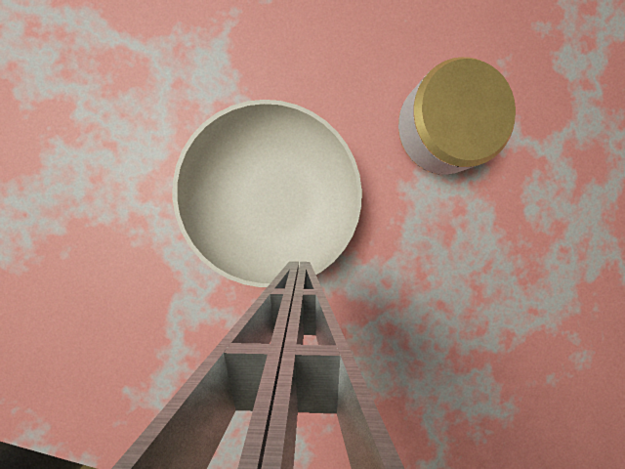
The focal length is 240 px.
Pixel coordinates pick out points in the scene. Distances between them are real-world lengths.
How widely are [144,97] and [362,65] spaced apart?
7.30 inches

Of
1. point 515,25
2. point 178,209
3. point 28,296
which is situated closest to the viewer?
point 178,209

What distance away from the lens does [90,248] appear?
19.2cm

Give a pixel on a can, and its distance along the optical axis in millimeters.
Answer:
(457, 116), 181 millimeters

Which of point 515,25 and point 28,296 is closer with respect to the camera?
point 28,296

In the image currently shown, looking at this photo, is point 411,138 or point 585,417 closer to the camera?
point 411,138

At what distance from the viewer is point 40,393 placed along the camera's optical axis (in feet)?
0.628

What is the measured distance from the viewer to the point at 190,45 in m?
0.195

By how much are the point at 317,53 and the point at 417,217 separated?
0.552ft

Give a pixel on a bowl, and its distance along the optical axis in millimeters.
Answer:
[266, 191], 200 millimeters

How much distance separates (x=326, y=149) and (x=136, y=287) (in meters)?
0.193

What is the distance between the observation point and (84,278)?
0.192 metres

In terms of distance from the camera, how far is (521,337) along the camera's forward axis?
0.230 meters

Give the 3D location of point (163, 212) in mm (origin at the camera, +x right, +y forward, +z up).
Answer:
(-123, 196, 18)

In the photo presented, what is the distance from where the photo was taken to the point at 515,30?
0.221m

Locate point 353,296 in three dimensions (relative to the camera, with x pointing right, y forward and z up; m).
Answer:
(0.036, 0.213, -0.056)

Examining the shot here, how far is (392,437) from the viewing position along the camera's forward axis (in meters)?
0.220

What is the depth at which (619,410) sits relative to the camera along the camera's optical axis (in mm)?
242

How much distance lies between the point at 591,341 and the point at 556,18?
12.43 inches
